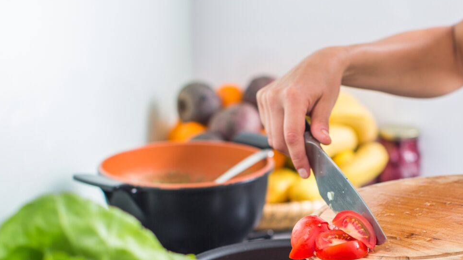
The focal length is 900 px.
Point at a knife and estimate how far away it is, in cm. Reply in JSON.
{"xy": [326, 179], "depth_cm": 100.5}
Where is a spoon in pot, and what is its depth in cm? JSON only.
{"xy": [243, 165], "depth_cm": 123.9}
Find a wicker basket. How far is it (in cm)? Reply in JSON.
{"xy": [286, 214], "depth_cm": 138.4}
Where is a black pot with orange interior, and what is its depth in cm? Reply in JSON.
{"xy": [186, 191], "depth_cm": 112.3}
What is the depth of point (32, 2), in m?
1.117
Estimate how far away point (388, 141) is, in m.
1.632
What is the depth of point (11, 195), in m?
1.093
